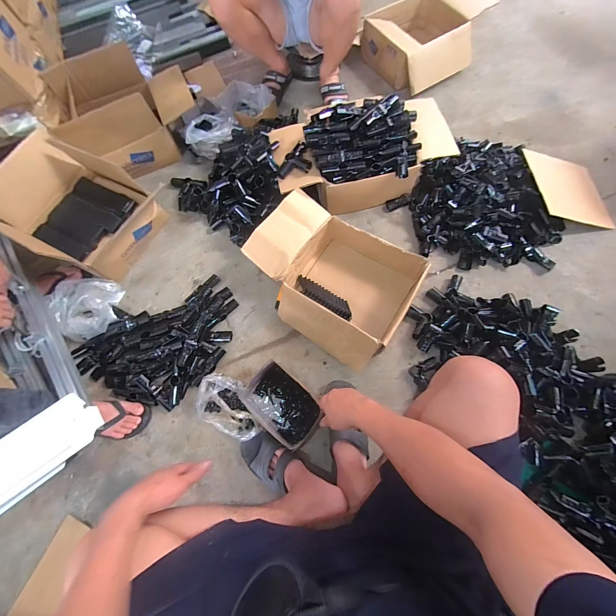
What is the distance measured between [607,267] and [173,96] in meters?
1.629

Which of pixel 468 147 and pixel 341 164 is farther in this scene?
pixel 468 147

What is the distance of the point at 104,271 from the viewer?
92.5 cm

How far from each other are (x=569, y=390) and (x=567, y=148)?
1011mm

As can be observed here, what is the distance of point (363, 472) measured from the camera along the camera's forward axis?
64.6 cm

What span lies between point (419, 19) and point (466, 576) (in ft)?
6.597

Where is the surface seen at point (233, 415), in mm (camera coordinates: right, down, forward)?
(-210, 303, 822)

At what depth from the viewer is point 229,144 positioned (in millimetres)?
1013

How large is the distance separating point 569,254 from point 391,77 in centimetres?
100.3

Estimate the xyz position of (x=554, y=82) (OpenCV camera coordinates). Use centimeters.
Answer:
(108.4, -99.1, 128.6)

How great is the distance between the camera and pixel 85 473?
815 millimetres

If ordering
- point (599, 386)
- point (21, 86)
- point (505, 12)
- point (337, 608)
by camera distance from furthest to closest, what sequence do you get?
point (505, 12) > point (21, 86) > point (599, 386) > point (337, 608)

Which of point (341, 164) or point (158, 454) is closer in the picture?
point (158, 454)

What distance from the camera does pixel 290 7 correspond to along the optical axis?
1.110 m

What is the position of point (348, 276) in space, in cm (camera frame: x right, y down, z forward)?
(13.4, -10.3, 95.6)

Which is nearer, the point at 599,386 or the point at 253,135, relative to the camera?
the point at 599,386

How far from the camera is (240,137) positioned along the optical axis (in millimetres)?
1000

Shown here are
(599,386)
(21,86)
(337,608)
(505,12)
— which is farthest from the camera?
(505,12)

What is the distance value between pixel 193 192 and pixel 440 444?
1022 millimetres

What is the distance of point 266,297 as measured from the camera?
934mm

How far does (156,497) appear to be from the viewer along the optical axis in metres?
0.467

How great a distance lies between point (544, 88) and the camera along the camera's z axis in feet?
4.175

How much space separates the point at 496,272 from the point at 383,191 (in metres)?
0.445
